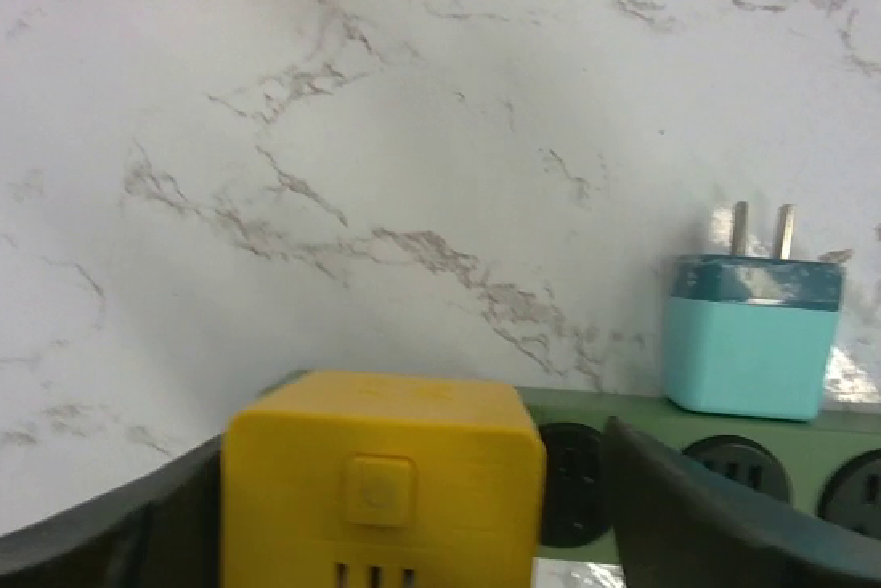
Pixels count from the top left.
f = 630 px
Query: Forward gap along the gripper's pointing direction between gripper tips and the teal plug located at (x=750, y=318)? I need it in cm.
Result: approx. 3.7 centimeters
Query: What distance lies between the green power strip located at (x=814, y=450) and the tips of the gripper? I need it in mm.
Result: approx. 110 millimeters
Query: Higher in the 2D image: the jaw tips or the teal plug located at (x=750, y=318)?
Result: the teal plug located at (x=750, y=318)
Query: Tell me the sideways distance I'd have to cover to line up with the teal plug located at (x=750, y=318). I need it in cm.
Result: right 8.7 centimeters
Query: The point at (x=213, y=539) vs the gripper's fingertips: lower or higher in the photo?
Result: lower
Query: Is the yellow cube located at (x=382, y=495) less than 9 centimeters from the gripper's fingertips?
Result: yes
